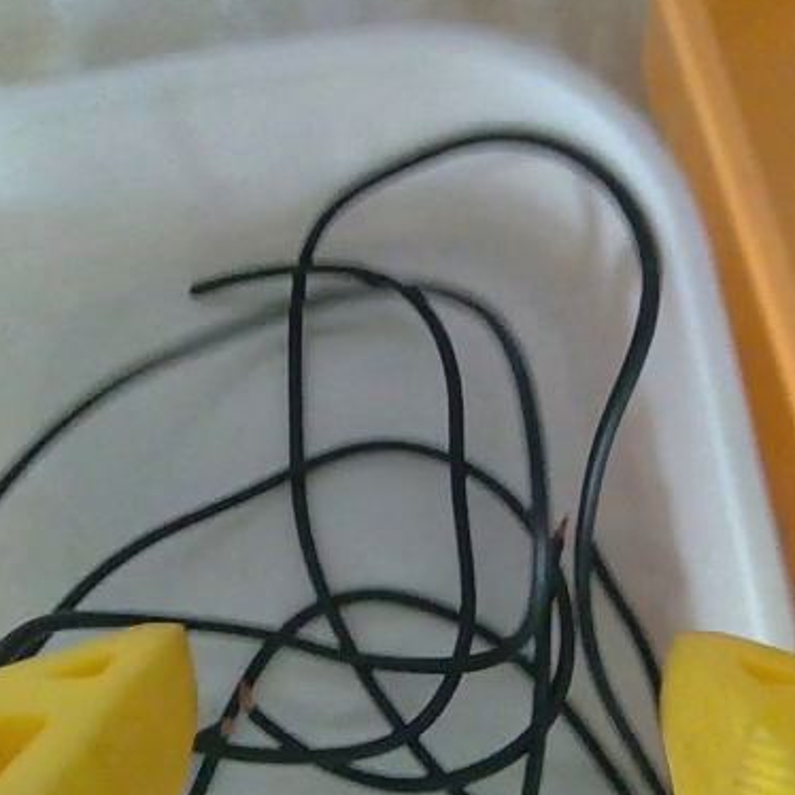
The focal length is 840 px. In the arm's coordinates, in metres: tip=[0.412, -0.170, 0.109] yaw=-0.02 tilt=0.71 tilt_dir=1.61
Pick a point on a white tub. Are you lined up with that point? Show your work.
White tub: pixel (32, 168)
Where the gripper would land, going straight down: (447, 631)
Gap right in the picture ≈ -0.078 m
Gap up in the picture ≈ 0.084 m
Picture right, in the arm's axes = (cos(yaw), sin(yaw)) = (cos(-0.02), sin(-0.02)) = (1.000, -0.020)
Picture up, in the arm's axes = (-sin(yaw), cos(yaw)) = (0.020, 1.000)
Move = gap right × picture right + gap up × picture up = -0.078 × (1.000, -0.020) + 0.084 × (0.020, 1.000) = (-0.076, 0.086) m
Goal = tip + move = (0.412, -0.170) + (-0.076, 0.086) = (0.336, -0.084) m
Length of the move = √((-0.076)² + 0.086²) = 0.115 m
Lined up (within 0.02 m)? 0.115 ≥ 0.02, so no
